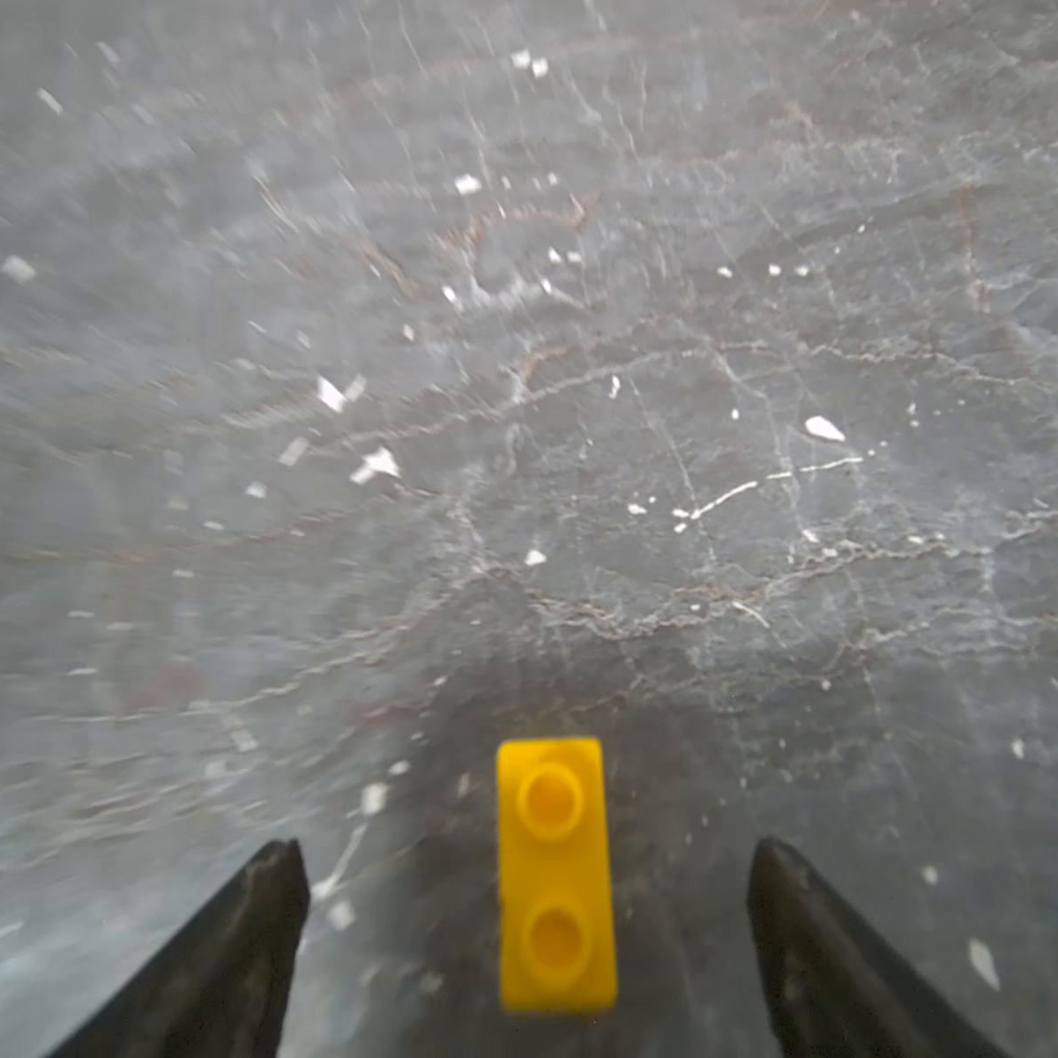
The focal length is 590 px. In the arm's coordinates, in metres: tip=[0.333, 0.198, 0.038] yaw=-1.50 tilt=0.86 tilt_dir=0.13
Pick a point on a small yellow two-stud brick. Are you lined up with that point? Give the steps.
Small yellow two-stud brick: at (556, 876)
Going straight down, the gripper lands at: (539, 867)
Offset right in the image ≈ 0.004 m
Offset up in the image ≈ 0.000 m
Image right, in the arm's axes = (cos(yaw), sin(yaw)) = (cos(-1.50), sin(-1.50)) = (0.071, -0.997)
Image up, in the arm's axes = (-sin(yaw), cos(yaw)) = (0.997, 0.071)
Move = offset right × image right + offset up × image up = 0.004 × (0.071, -0.997) + 0.000 × (0.997, 0.071) = (0.000, -0.004) m
Target = tip + move = (0.333, 0.198) + (0.000, -0.004) = (0.333, 0.194) m
Distance to move = √(0.000² + (-0.004)²) = 0.004 m
Lined up (within 0.02 m)? 0.004 < 0.02, so yes
